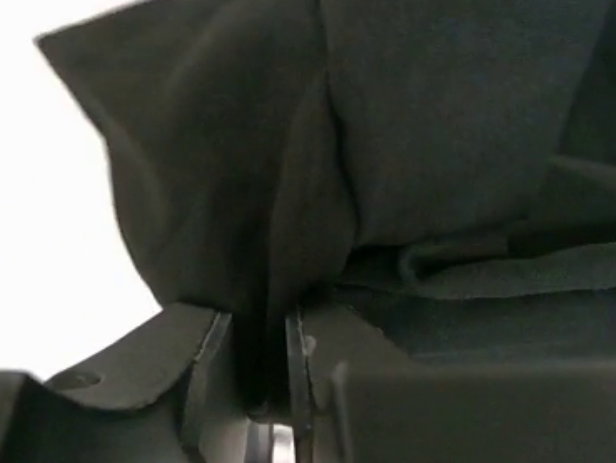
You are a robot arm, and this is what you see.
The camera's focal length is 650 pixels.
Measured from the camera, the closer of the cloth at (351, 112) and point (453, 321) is the cloth at (351, 112).
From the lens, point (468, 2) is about 12.8 centimetres away.
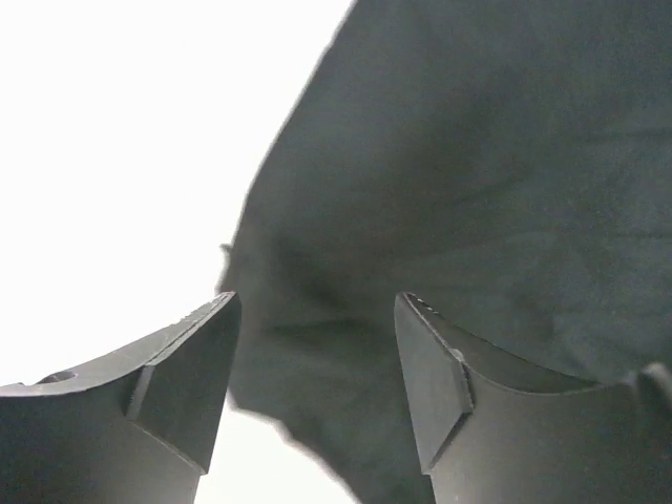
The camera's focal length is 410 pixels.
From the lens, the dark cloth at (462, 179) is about 17.3 centimetres away.
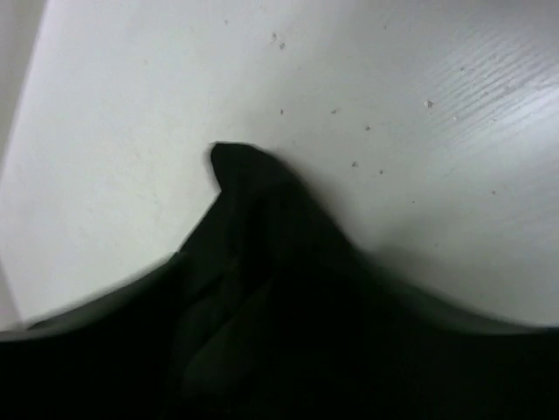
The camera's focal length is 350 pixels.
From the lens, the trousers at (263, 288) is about 19.4 centimetres away.
